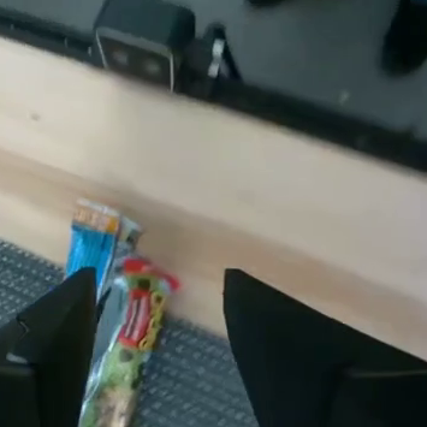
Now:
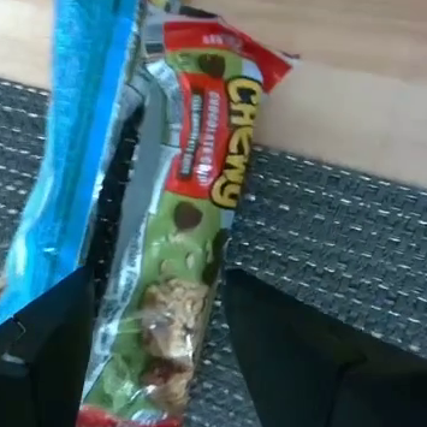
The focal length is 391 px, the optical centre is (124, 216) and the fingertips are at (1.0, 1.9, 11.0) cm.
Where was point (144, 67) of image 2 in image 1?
[113, 278]
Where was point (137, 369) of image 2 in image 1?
out of view
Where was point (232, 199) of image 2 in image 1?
[148, 348]
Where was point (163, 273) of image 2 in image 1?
[112, 381]
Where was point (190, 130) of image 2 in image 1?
[131, 315]
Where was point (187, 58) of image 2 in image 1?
[133, 280]
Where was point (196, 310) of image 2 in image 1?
[127, 403]
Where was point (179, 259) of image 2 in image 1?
[120, 375]
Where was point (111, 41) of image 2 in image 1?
[98, 262]
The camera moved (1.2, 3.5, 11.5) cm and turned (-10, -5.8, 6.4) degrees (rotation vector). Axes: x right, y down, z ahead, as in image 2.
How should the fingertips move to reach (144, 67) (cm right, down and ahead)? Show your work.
Match in image 1: (113, 278)
Lens distortion: small
Without the rotation = (113, 278) rotated by (10, 5.8, -6.4) degrees = (156, 208)
Disparity in y = 208 - 67 = 141 px
Pixels from centre = 208 - 216 = -8 px
Depth = (focal length * move down - pixels from centre * move ahead) / disparity = (391 * 3.5 - (-8) * 11.5) / 141 = (1368.5 - (-92)) / 141 = 1460.5 / 141 = 10.4 cm
Right of the camera = (x - centre x) * depth / focal length = (144 - 124) * 10.4 / 391 = 0.5 cm
Down from the camera = (y - centre y) * depth / focal length = (67 - 216) * 10.4 / 391 = -4.0 cm
From the fingertips = (right, down, depth) - fingertips = (0.5, -4.0, 10.4) - (1.0, 1.9, 11.0) = (-0.5, -5.9, -0.6) cm
Would closing now pinch that exact spot? no
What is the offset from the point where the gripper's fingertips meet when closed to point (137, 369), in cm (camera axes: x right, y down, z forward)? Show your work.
Match in image 1: out of view, so can't triangulate
Estimated depth ~ 11.6 cm
Right of the camera = (x - centre x) * depth / focal length = (137 - 124) * 11.6 / 391 = 0.4 cm
Down from the camera = (y - centre y) * depth / focal length = (369 - 216) * 11.6 / 391 = 4.5 cm
From the fingertips = (right, down, depth) - fingertips = (0.4, 4.5, 11.6) - (1.0, 1.9, 11.0) = (-0.6, 2.6, 0.6) cm
Would closing now pinch that exact spot? no
